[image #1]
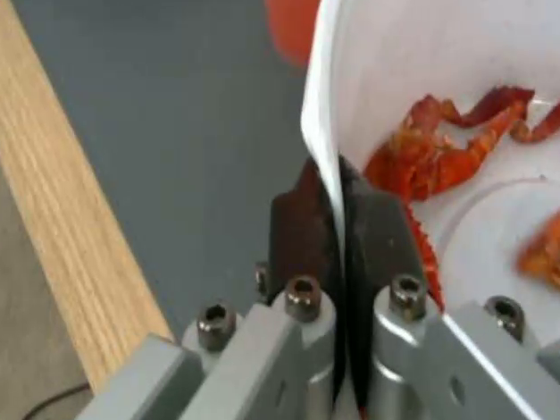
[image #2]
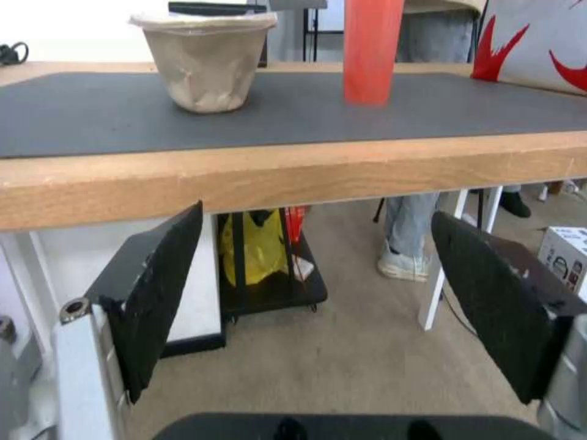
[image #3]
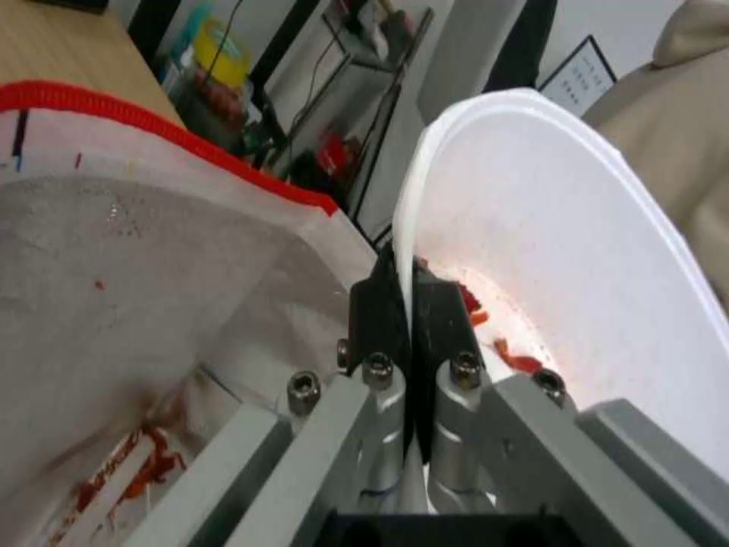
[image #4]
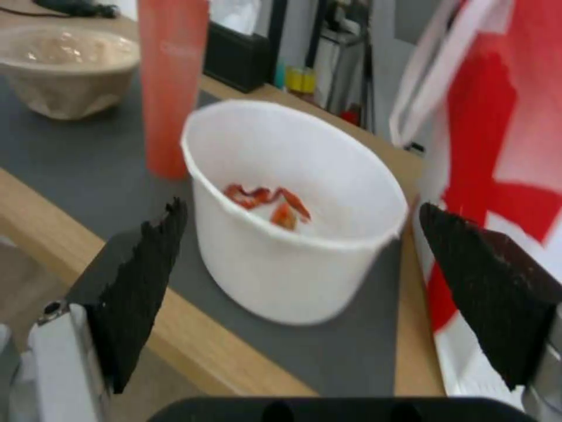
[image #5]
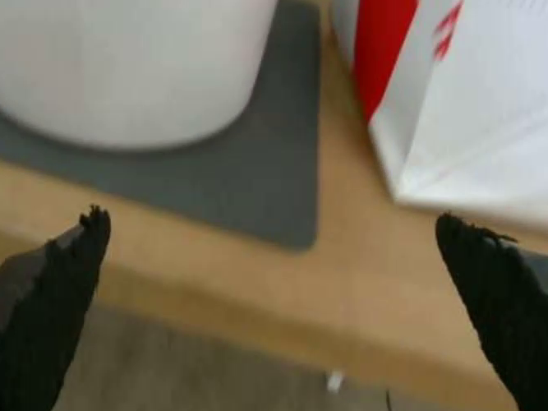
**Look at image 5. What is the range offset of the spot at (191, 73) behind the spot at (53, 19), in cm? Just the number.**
3.6

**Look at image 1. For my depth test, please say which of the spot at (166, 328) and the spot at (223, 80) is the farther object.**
spot at (223, 80)

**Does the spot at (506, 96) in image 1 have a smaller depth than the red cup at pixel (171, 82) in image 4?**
Yep

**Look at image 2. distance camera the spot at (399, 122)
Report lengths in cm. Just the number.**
29.1

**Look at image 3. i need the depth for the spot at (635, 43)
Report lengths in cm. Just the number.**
178.6

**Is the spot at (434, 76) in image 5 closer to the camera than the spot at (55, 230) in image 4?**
Yep

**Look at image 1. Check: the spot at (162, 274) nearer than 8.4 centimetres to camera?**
Nope

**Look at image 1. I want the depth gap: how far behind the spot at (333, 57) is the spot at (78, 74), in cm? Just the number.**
10.4

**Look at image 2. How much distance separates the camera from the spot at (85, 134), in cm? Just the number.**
23.8

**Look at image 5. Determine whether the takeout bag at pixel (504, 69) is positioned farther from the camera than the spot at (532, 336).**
Yep

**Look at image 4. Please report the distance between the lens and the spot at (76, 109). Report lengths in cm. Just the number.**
40.9

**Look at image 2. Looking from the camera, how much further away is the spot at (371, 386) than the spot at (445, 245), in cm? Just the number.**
84.2

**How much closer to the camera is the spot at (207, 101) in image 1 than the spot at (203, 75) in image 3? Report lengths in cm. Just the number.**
62.5

